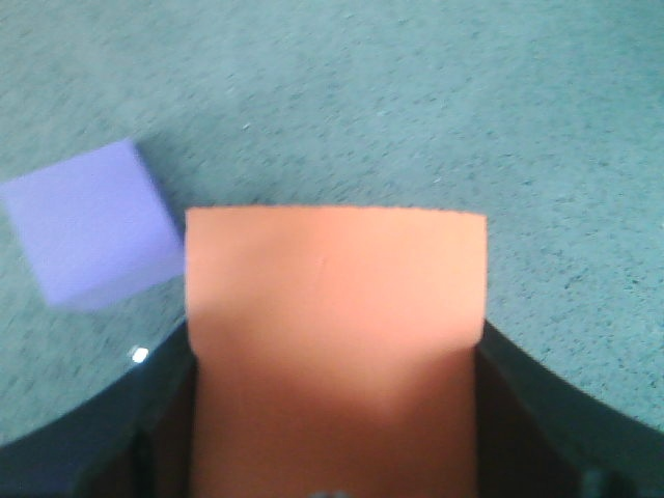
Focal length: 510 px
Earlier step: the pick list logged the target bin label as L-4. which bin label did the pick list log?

The pick list logged bin label L-4.

From this vantage point, how far off is point (27,73)? Answer in centimetres. No need to be exact.

About 30 centimetres from the camera.

Point (349,427) or point (33,18), farther from camera?

Point (33,18), I'd say.

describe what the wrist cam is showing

A large orange block sits up close between dark gripper fingers, with a purple cube behind it on a speckled grey-green surface.

Relative to the camera, is the purple cube at (88,222) nearer than the orange cube at (334,343)?

no

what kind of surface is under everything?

speckled grey-green surface

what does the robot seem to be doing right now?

gripping or moving a block

Does point (374,159) lie beyond 50 centimetres of the camera?

no

